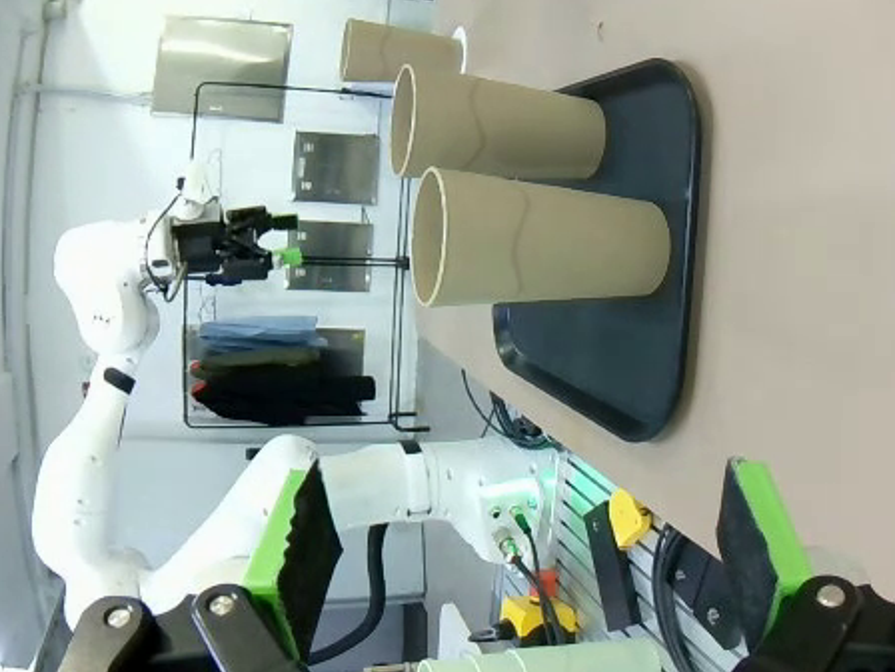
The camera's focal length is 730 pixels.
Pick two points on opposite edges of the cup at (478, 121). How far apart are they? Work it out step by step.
Actual size ≈ 16.6 cm
Edges: (393, 119), (604, 126)
Size in the image = √((604 − 393)² + (126 − 119)²) = 211 px
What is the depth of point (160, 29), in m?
3.830
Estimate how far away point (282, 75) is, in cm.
405.7
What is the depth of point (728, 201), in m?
0.420
